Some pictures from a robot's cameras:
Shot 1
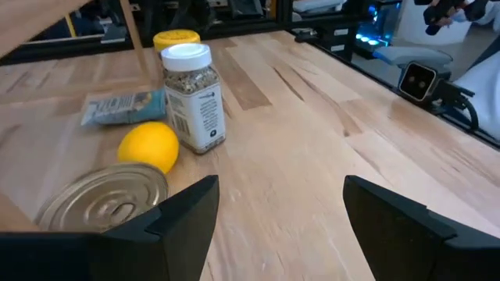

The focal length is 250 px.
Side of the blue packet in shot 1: left.
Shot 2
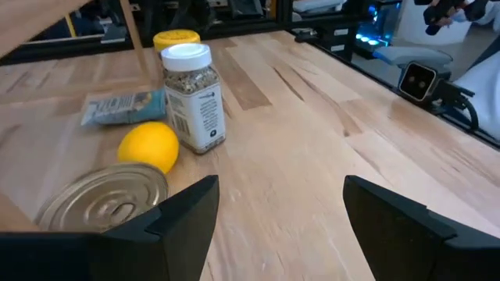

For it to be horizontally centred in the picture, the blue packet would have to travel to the right.
